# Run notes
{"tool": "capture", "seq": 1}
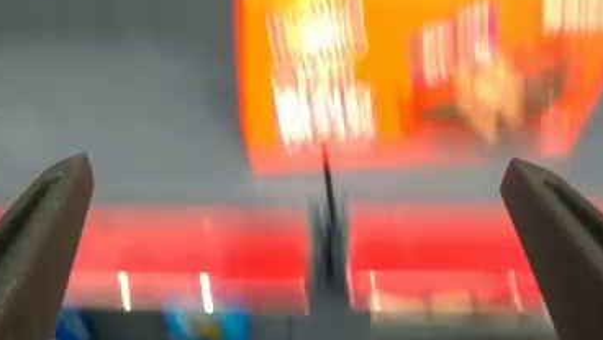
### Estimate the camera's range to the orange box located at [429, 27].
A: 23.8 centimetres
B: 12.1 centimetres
A

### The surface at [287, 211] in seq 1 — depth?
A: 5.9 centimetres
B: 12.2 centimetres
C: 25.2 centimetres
C

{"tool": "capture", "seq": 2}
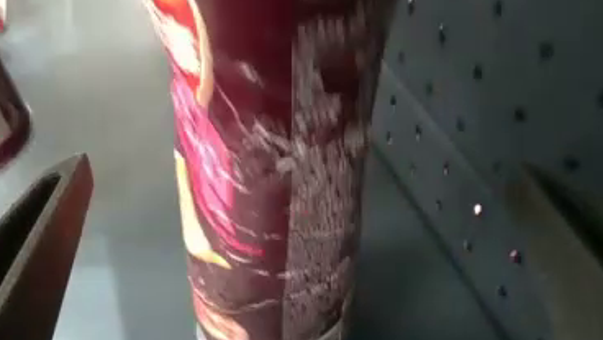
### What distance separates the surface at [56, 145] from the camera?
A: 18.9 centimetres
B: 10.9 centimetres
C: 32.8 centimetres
C

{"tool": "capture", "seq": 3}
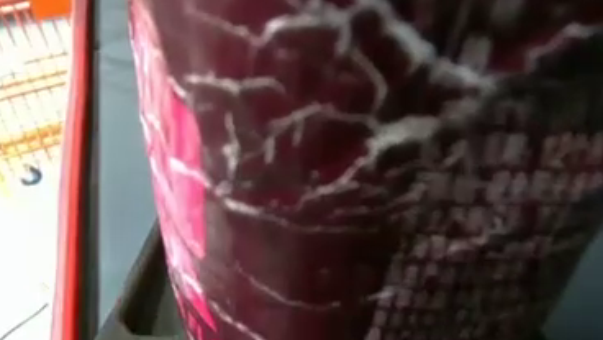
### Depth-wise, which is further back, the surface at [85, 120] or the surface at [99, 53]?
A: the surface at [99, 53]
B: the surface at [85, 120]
A

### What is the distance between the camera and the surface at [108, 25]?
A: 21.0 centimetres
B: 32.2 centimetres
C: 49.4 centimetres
B

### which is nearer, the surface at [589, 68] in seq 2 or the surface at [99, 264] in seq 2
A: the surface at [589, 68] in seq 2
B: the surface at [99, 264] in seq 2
A

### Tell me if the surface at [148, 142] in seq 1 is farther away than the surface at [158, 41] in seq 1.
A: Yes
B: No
B

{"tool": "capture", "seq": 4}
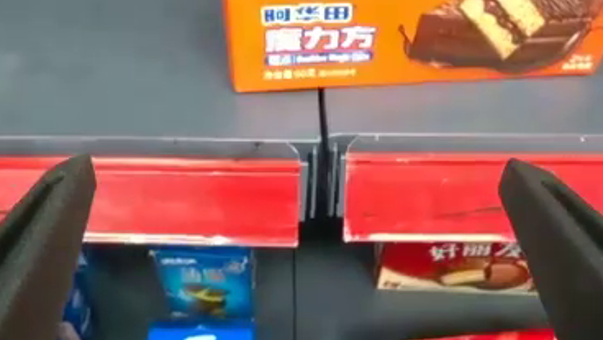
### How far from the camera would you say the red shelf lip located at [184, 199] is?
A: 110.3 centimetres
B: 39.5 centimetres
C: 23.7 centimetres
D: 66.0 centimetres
C

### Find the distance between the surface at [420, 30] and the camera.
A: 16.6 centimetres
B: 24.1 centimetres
B

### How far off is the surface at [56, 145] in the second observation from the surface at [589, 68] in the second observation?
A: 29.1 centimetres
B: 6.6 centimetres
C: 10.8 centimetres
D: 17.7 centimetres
A

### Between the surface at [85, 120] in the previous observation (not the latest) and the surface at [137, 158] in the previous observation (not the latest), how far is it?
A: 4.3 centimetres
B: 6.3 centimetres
A

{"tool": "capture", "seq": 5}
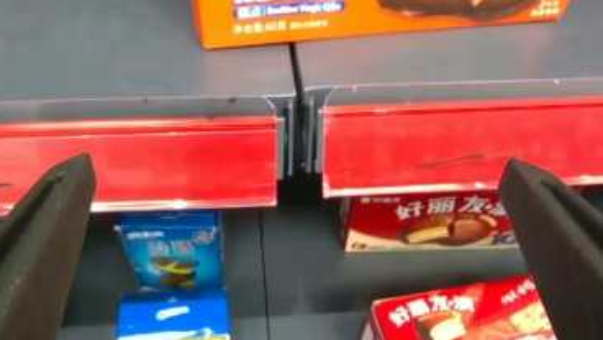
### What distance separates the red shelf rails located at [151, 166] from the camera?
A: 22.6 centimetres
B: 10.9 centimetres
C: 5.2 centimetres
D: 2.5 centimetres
A

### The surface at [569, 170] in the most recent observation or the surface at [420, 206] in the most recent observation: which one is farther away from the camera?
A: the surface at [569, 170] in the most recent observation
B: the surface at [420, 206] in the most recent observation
B

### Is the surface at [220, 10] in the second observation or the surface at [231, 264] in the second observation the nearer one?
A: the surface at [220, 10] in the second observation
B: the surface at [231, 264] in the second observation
A

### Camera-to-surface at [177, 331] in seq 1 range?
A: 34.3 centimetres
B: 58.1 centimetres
B

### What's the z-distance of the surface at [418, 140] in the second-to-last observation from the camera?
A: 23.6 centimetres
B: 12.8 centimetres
A

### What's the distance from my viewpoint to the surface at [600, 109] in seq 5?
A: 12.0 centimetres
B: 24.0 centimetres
B

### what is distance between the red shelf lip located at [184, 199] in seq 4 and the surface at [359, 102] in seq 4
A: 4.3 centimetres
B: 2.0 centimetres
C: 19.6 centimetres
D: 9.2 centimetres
D

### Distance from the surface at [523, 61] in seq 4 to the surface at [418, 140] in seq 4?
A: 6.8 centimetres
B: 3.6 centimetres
A

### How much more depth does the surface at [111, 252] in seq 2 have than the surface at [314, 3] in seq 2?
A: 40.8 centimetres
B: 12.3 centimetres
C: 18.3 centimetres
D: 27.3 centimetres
C

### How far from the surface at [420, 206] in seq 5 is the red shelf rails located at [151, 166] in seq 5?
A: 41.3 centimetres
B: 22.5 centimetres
A

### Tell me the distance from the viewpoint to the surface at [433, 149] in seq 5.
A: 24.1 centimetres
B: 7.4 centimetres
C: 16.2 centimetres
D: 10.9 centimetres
A

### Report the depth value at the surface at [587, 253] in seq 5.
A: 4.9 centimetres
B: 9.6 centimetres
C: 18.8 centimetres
B

